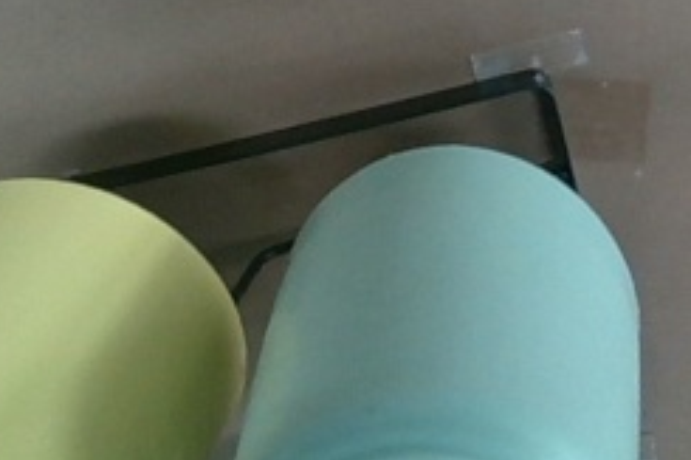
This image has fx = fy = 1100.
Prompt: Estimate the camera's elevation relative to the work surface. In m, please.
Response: 0.281

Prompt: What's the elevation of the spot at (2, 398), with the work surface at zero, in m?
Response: 0.130

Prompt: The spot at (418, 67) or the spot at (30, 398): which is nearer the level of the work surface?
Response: spot at (418, 67)

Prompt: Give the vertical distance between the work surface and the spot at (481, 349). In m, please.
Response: 0.150

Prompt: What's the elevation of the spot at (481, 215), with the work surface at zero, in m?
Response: 0.113

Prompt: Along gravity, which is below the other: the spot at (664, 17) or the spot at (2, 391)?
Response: spot at (664, 17)

